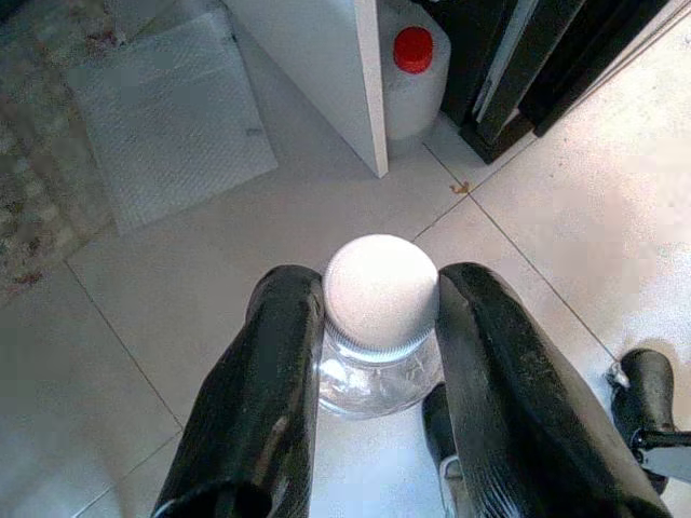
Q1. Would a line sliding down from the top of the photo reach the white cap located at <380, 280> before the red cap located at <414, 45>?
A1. no

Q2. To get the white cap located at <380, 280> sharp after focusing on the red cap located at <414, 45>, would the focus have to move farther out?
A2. no

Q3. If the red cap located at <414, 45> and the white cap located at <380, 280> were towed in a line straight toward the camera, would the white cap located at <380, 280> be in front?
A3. yes

